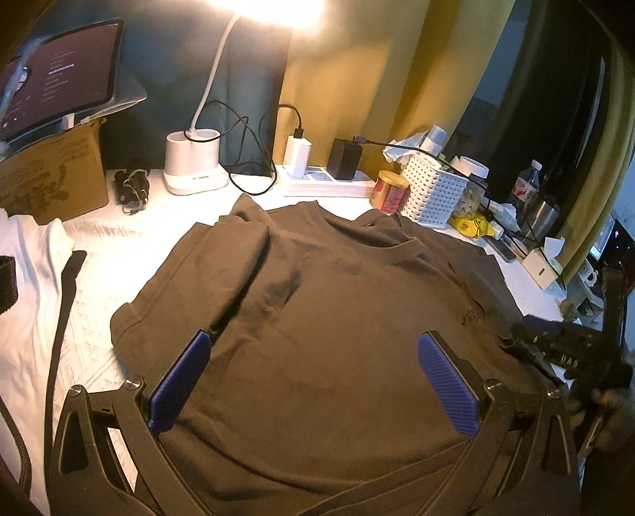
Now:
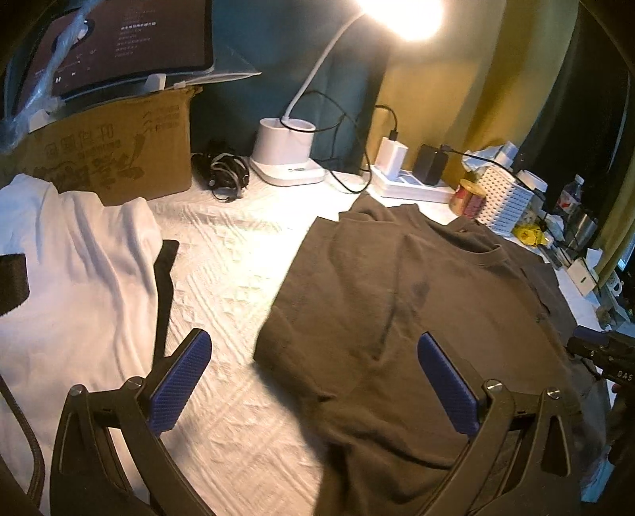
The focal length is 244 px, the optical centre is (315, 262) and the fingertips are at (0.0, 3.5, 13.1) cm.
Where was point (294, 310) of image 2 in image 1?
[147, 309]
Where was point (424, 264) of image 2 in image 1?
[291, 263]
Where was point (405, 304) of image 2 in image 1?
[252, 304]
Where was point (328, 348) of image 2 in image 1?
[165, 346]
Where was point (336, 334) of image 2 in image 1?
[172, 329]
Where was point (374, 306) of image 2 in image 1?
[209, 305]
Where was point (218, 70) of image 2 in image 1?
[117, 100]
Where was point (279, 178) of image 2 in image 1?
[182, 187]
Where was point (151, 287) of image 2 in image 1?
[58, 288]
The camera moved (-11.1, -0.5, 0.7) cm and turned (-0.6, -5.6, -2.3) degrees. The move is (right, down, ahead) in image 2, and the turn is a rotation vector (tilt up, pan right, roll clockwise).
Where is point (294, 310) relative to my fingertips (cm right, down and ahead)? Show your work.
Match in image 1: (147, 309)
Lens distortion: too large to triangulate
Depth by eye ≈ 17.8 cm
Right of the camera = (x − centre x) × depth / focal length = (294 − 315) × 17.8 / 244 = -1.5 cm
Down from the camera = (y − centre y) × depth / focal length = (310 − 262) × 17.8 / 244 = 3.5 cm
Offset = (right, down, depth) − fingertips = (-1.5, 3.5, 17.8) − (0.0, 3.5, 13.1) = (-1.5, 0.0, 4.7) cm
Between the fingers? no
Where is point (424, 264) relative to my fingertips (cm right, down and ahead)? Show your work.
Match in image 1: (291, 263)
Lens distortion: too large to triangulate
Depth by eye ≈ 23.4 cm
Right of the camera ≈ 11.3 cm
Down from the camera ≈ 0.2 cm
Offset = (right, down, depth) − fingertips = (11.3, 0.2, 23.4) − (0.0, 3.5, 13.1) = (11.3, -3.3, 10.3) cm
Between the fingers? no
